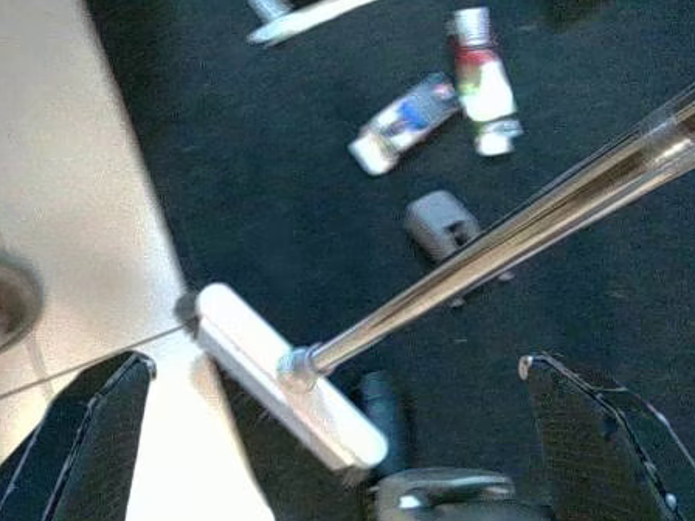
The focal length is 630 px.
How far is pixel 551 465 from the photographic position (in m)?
0.101

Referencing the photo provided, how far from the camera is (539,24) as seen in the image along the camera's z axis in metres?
0.703

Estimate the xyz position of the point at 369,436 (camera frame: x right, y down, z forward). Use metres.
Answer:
(0.018, 0.152, 0.538)

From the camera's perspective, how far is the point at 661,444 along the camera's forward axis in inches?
3.12

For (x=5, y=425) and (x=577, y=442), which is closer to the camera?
(x=577, y=442)

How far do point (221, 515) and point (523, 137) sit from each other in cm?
50.4

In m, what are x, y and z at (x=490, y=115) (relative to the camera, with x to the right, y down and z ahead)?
(0.146, -0.149, 0.672)

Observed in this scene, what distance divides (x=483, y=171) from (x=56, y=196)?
1.484 ft

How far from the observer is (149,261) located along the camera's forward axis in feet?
2.120

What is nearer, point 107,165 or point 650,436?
point 650,436

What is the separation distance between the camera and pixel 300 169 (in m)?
0.666

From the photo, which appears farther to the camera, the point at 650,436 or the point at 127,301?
the point at 127,301

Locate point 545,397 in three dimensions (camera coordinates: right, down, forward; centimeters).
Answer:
(3.5, 2.4, 11.3)

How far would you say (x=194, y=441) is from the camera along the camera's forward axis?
0.627 m

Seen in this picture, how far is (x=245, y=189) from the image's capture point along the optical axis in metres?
0.660

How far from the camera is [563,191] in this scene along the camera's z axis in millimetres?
184

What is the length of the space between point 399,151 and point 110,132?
308mm

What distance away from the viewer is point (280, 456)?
628 millimetres

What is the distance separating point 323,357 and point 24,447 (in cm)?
33.6

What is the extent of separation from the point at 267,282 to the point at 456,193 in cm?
21.9

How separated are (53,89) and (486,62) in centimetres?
46.0
